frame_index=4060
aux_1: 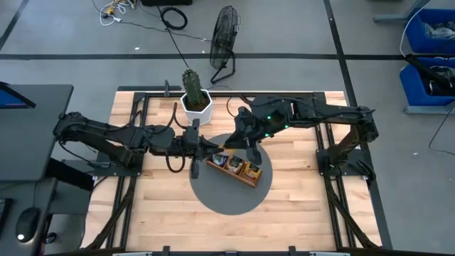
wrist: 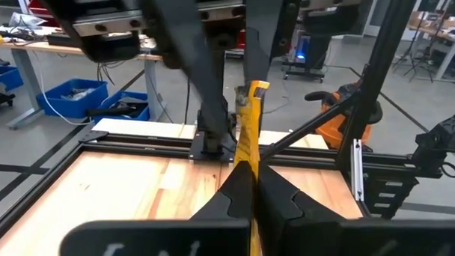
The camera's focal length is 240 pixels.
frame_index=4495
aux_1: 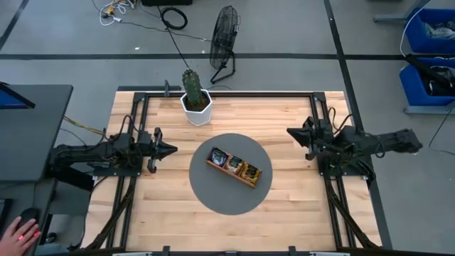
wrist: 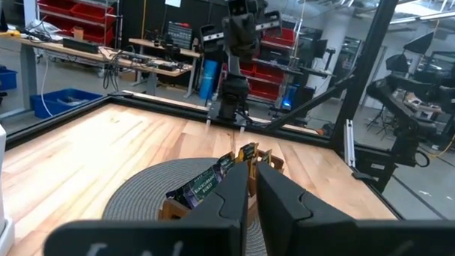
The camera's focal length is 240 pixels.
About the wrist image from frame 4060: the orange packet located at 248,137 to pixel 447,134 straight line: 72.1 centimetres
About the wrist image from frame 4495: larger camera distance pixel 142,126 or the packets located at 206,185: pixel 142,126
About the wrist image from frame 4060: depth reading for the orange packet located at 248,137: 10.4 centimetres
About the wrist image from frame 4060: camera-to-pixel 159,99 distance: 243.2 centimetres
